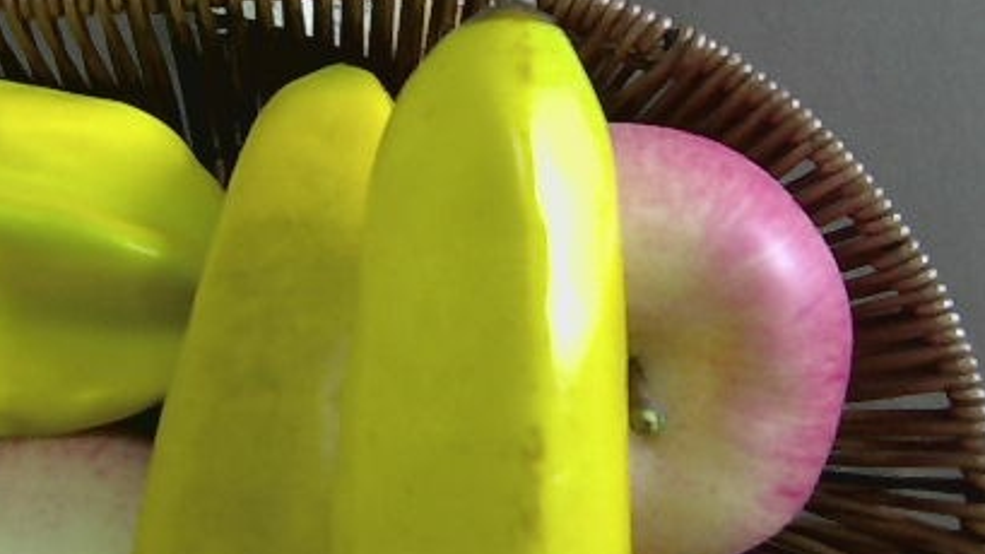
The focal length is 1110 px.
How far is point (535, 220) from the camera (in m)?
0.153
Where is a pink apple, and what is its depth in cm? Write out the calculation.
Location: (738, 292)
Edges: (727, 149), (748, 548)
Apparent size = √((748 − 727)² + (548 − 149)²) = 400 px
Real size ≈ 6.9 cm
Depth = focal length × real size / apparent size = 1110 × 6.9 / 400 = 19.1 cm
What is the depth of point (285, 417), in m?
0.168
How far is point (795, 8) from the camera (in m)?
0.272
